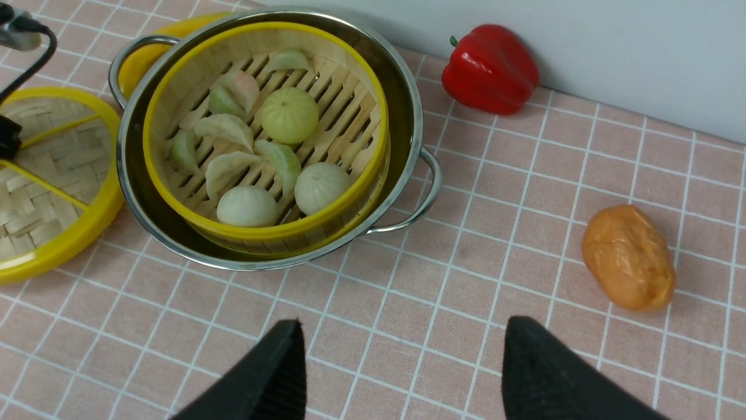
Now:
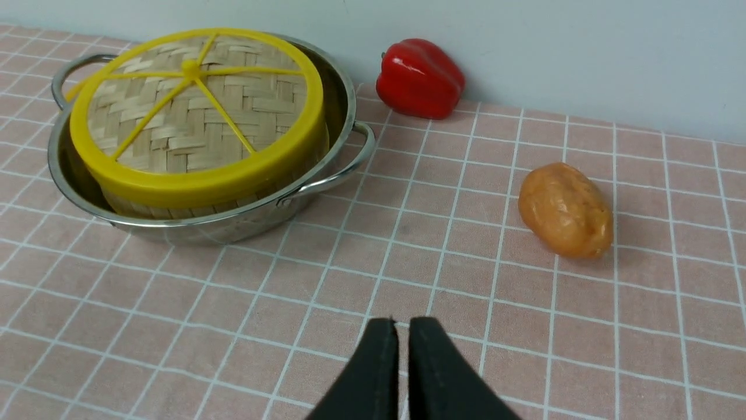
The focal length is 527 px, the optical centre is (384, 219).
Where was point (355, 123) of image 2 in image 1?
[421, 151]
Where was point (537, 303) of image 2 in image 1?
[586, 349]
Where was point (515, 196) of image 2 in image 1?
[578, 221]
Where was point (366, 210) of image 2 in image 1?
[426, 227]
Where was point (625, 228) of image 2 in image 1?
[684, 270]
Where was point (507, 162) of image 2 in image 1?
[574, 177]
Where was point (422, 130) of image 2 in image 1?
[486, 128]
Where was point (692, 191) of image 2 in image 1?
out of view
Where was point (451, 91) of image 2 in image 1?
[523, 90]
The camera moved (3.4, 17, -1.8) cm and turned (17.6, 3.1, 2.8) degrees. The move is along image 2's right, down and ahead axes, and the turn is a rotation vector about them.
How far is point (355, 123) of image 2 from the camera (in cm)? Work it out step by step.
Match in image 1: (421, 151)
Lens distortion: small
Without the rotation = (421, 151) rotated by (-17.6, -3.1, -2.8) degrees = (393, 313)
Parallax in y = 313 - 123 = 190 px
Pixels from centre = 313 - 219 = 94 px
Depth = (focal length · move down - pixels from centre · move ahead) / parallax = (527 · 17 - 94 · (-1.8)) / 190 = (8959 - (-169.2)) / 190 = 9128.2 / 190 = 48.0 cm
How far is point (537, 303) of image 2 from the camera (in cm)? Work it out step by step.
Match in image 1: (586, 349)
Lens distortion: small
Without the rotation = (586, 349) rotated by (-17.6, -3.1, -2.8) degrees = (589, 525)
Parallax in y = 525 - 303 = 222 px
Pixels from centre = 525 - 219 = 306 px
Depth = (focal length · move down - pixels from centre · move ahead) / parallax = (527 · 17 - 306 · (-1.8)) / 222 = (8959 - (-550.8)) / 222 = 9509.8 / 222 = 42.8 cm
